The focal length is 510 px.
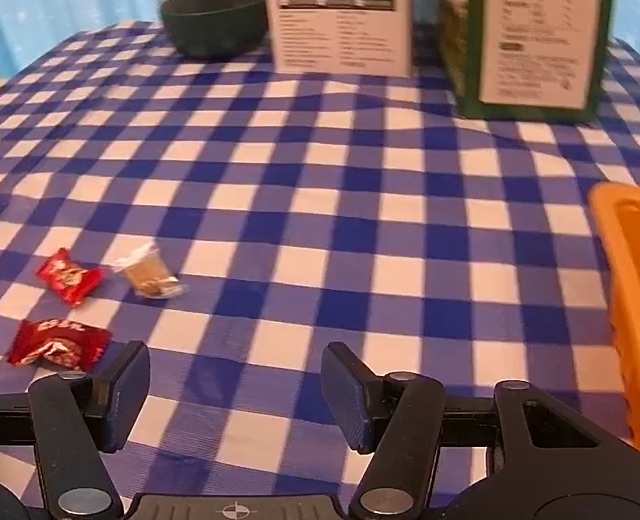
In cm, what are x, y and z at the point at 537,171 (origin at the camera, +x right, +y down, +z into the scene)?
(15.8, -6.0, 34.4)

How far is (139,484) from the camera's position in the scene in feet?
0.670

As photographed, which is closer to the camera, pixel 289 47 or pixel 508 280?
pixel 508 280

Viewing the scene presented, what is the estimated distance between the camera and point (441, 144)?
37.4 centimetres

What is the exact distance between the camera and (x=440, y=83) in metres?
0.448

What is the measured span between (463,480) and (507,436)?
14.1cm

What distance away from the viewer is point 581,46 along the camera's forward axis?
1.134 ft

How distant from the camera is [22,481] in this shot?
199mm

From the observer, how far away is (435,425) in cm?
8.0

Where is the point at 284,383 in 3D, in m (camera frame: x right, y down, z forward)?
(-0.016, 0.059, 0.242)

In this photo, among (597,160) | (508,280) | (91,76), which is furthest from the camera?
(91,76)

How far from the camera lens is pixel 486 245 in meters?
0.301

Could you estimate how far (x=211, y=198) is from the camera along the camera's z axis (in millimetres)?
342

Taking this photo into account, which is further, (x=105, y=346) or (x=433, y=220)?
(x=433, y=220)

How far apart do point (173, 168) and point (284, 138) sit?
3.50 inches

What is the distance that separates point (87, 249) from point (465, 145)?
27.8 centimetres

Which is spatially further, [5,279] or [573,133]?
[573,133]

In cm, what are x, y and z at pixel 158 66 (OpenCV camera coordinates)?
(-17.3, -21.4, 52.1)

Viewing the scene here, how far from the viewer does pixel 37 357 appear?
0.245 meters

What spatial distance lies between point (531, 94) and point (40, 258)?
390 millimetres

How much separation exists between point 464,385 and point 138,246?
0.211m

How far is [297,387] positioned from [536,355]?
4.79 inches

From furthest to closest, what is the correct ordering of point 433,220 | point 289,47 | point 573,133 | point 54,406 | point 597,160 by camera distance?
point 289,47
point 573,133
point 597,160
point 433,220
point 54,406
